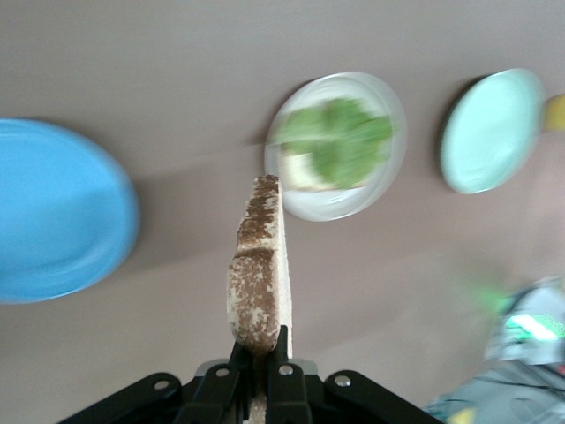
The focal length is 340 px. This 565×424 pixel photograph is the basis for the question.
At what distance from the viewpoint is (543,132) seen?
66.0 cm

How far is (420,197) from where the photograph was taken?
1.954 feet

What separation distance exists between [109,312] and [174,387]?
0.397 m

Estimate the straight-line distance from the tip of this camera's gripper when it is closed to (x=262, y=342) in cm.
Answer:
3.5

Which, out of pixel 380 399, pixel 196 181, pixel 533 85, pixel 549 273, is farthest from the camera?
pixel 549 273

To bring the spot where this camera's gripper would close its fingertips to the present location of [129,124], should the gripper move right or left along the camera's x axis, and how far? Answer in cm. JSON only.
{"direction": "left", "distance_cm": 16.2}

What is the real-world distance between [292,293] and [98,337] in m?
0.286

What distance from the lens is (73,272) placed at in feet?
1.307

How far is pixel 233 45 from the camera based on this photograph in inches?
15.32

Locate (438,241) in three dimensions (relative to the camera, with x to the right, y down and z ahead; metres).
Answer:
(0.296, 0.050, 0.658)

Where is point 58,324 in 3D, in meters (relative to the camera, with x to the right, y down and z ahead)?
(-0.287, 0.138, 0.429)

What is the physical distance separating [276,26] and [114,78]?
19.1 centimetres

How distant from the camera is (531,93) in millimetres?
570

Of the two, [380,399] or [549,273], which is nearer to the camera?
[380,399]

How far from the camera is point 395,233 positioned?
0.604 m

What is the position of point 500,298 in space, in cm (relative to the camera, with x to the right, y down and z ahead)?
(52.7, 20.2, 83.2)

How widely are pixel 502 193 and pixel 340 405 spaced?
721 millimetres

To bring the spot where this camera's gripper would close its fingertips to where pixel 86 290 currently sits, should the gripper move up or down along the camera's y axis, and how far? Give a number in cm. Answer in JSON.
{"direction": "down", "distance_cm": 3.1}

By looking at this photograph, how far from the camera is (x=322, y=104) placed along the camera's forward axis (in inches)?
17.67

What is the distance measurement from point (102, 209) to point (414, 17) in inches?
18.63

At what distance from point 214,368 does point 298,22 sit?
0.408 m

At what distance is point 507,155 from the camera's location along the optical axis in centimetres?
62.5

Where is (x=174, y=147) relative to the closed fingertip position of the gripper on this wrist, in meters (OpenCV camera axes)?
(-0.121, -0.144, 0.240)

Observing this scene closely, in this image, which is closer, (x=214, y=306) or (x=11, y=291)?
(x=11, y=291)

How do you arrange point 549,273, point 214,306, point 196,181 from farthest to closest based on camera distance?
1. point 549,273
2. point 214,306
3. point 196,181

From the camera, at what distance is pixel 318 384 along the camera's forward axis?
11.7cm

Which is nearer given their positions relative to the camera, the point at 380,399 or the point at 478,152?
the point at 380,399
